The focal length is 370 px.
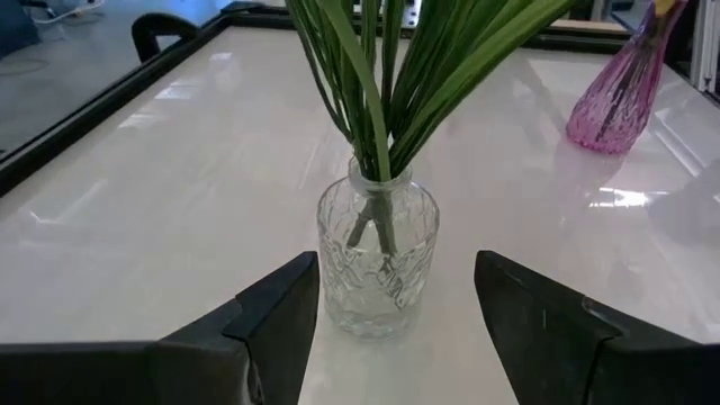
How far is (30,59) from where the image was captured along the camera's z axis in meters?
2.409

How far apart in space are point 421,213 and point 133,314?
0.657 feet

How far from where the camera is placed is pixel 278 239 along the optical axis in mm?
287

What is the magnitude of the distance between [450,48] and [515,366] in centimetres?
9.0

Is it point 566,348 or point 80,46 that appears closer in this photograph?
point 566,348

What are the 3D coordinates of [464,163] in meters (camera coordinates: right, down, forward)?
(0.101, -0.042, 0.367)

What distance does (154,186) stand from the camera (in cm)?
32.9

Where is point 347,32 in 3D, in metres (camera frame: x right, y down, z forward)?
(-0.005, -0.049, 0.103)

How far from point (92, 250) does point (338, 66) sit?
0.261 meters

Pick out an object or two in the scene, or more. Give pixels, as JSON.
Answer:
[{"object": "clear glass vase", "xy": [375, 261]}]

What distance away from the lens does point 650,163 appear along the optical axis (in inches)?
14.76

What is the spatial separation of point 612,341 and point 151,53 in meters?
0.674

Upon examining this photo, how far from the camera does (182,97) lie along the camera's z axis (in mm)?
447

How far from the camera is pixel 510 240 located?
0.293 m

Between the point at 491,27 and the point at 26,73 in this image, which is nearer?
the point at 491,27

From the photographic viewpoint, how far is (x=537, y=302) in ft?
0.242

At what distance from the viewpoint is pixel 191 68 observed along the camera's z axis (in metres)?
0.508

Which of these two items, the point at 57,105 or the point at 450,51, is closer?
the point at 450,51
